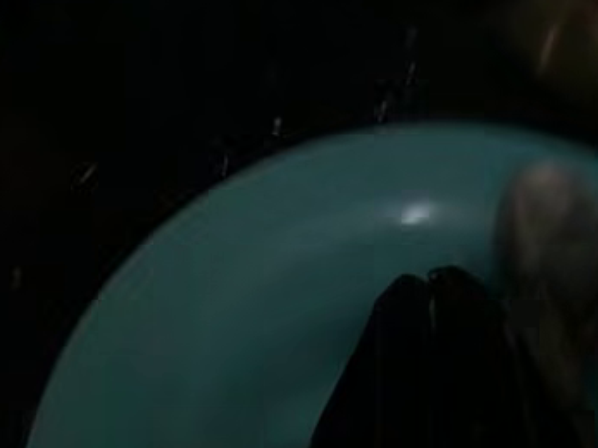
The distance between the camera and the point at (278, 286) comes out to 9.2 inches.
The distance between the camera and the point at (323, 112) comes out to 12.2 inches.
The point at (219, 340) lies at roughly 8.8 inches from the camera.
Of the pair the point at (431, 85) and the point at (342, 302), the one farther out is the point at (431, 85).
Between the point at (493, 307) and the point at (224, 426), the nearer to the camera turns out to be the point at (493, 307).
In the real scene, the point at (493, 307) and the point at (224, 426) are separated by 5.4 inches, point to point.
